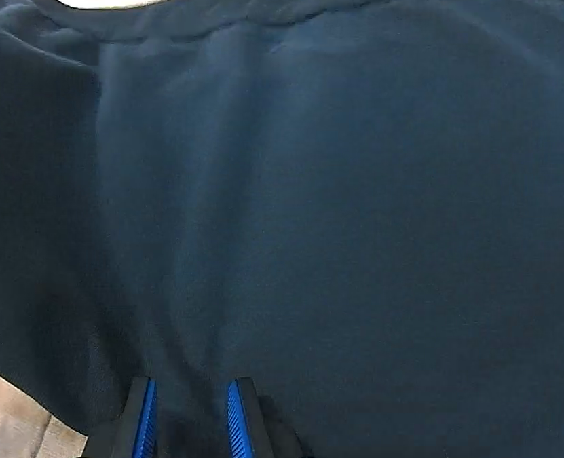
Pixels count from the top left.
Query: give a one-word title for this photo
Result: fabric
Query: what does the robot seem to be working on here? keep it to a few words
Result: handling or folding cloth
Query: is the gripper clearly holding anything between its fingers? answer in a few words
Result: no, the fingers look open
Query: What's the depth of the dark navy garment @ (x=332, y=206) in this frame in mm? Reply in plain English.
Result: The camera is 152 mm from the dark navy garment @ (x=332, y=206).
